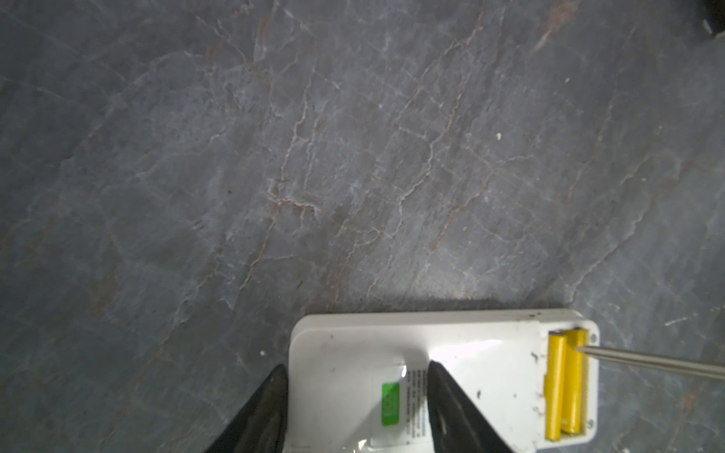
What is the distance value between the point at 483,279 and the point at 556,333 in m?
0.03

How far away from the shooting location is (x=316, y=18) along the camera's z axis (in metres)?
0.10

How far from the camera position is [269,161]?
0.332 feet

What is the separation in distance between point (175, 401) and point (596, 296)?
0.650ft

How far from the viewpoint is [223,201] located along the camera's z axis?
0.323ft

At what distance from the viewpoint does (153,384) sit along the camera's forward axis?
0.314ft

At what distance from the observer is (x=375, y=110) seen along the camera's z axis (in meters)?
0.11

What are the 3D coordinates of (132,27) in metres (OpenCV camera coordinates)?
(-0.083, -0.069, 0.092)

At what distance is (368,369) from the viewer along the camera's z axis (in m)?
0.09

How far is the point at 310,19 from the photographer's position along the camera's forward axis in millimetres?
103

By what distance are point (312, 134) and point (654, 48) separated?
18.5 cm

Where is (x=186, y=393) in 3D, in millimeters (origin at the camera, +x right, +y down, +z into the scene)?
(-67, 59, 98)

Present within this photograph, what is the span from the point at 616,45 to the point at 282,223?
18.5cm

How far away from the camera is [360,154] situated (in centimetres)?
10.7

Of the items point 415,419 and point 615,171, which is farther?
point 615,171

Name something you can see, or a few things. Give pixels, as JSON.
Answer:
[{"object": "screwdriver", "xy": [659, 359]}]

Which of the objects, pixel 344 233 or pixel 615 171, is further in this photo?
pixel 615 171
